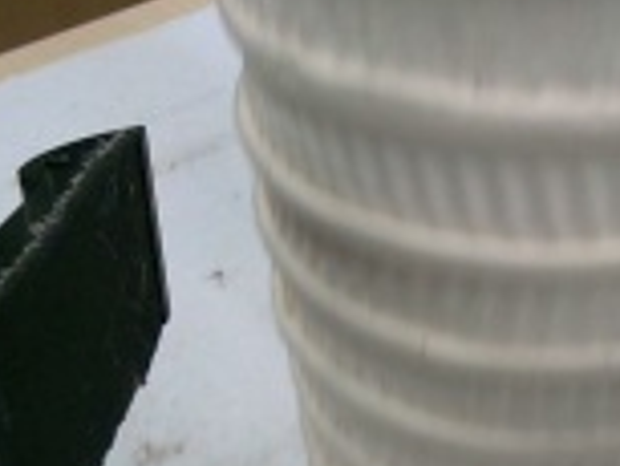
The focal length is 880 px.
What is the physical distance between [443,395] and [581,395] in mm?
19

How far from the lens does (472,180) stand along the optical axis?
0.254 ft

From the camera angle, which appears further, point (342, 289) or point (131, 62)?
point (131, 62)

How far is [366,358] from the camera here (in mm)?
99

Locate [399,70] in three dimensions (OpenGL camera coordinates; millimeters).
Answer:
(8, 14, -75)

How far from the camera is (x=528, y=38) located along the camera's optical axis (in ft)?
0.260

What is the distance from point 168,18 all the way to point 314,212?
2.347 feet

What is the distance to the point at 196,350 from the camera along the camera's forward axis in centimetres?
43.8

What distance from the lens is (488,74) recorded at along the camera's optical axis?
73mm

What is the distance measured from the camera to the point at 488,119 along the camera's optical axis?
7.3 centimetres

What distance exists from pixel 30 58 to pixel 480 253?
71.5 cm

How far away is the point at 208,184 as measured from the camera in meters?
0.550

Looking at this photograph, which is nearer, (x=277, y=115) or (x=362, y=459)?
(x=277, y=115)

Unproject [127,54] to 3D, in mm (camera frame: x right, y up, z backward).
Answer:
(-138, 138, -703)

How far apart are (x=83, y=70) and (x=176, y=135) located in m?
0.134

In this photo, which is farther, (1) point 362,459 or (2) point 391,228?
(1) point 362,459

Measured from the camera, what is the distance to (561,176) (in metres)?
0.075

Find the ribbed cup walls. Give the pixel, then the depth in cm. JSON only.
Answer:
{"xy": [553, 245], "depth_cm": 8.0}
